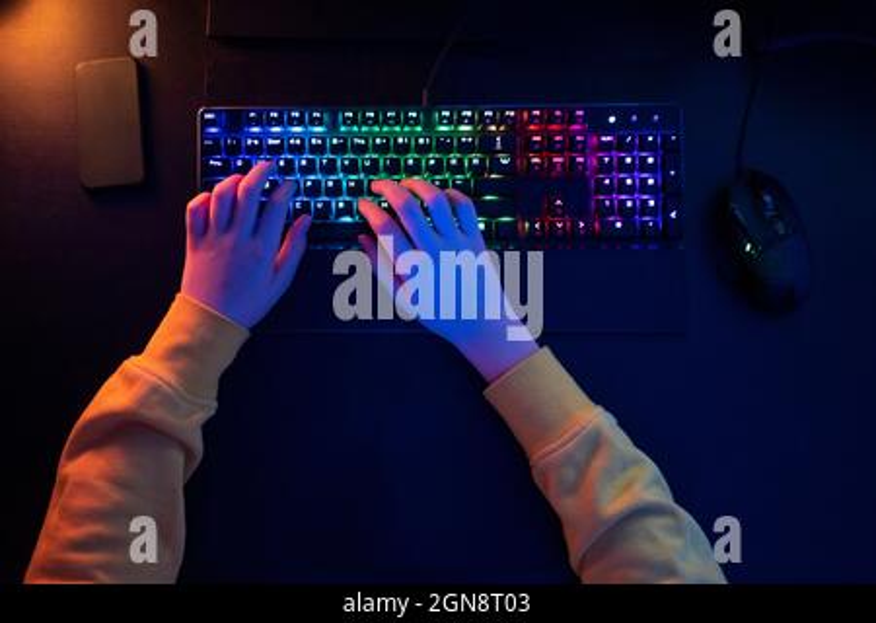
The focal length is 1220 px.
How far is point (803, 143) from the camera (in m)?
1.140
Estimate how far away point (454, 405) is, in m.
1.113
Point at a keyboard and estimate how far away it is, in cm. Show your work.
Location: (468, 158)
Endpoints: (199, 146), (682, 182)
Size in pixels = √((682 − 199)² + (182 − 146)²) = 484 px
Real size ≈ 43.7 cm
Distance = focal length × real size / size in pixels = 1220 × 43.7 / 484 = 110.2 cm
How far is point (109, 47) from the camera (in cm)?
114.2
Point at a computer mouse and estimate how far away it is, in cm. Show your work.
Location: (766, 242)
Endpoints: (744, 170), (785, 310)
Size in pixels = √((785 − 744)² + (310 − 170)²) = 146 px
Real size ≈ 13.0 cm
Distance = focal length × real size / size in pixels = 1220 × 13.0 / 146 = 108.6 cm
